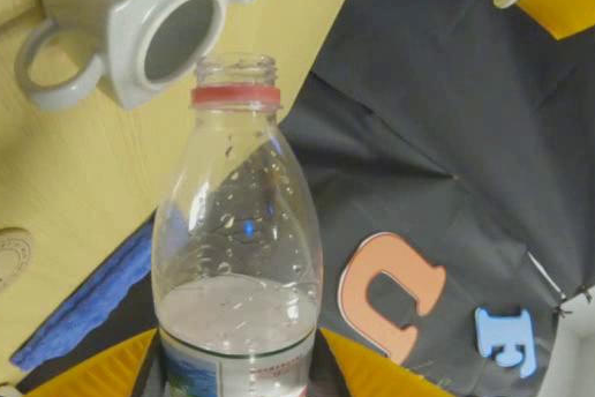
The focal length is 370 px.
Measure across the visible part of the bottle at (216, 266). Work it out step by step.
Actual size: about 5.3 cm
Opposite edges: (152, 266), (322, 266)
Size in pixels = 322 - 152 = 170 px
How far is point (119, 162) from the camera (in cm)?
38.5
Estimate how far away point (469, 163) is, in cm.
91.7
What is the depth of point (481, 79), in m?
0.763
